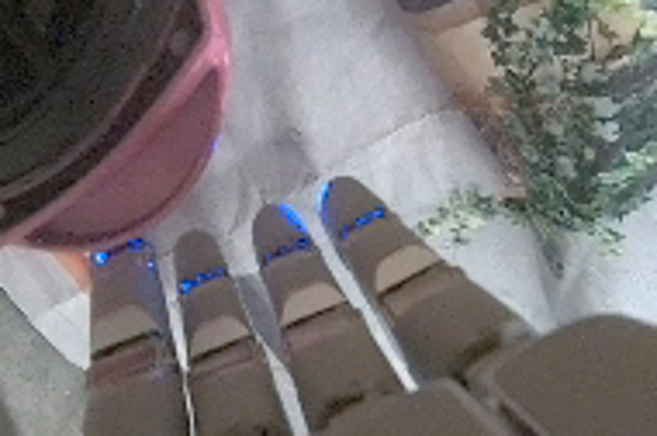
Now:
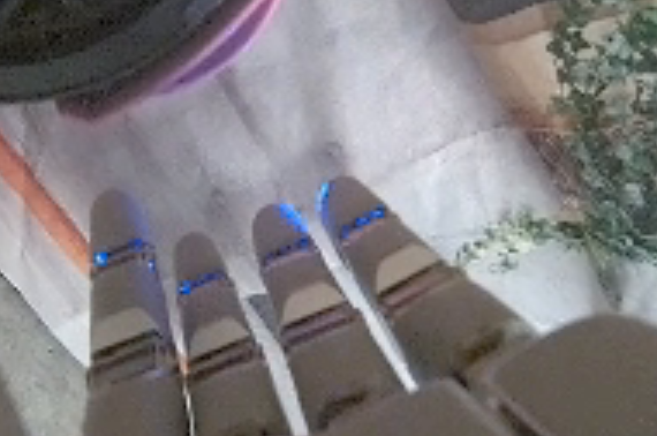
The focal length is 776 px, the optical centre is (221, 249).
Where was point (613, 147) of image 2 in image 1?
[546, 123]
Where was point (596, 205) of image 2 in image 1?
[534, 179]
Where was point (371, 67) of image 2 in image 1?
[324, 57]
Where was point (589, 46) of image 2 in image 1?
[519, 30]
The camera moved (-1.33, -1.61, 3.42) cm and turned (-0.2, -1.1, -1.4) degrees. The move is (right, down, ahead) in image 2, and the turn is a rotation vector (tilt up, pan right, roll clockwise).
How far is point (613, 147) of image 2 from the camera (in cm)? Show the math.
Same point in image 1: (546, 123)
Lens distortion: small, but non-square pixels can throw off triangulation
Depth by eye ≈ 47.9 cm
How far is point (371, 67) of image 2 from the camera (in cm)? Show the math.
Same point in image 1: (324, 57)
Lens distortion: small, but non-square pixels can throw off triangulation
Depth by eye ≈ 54.5 cm
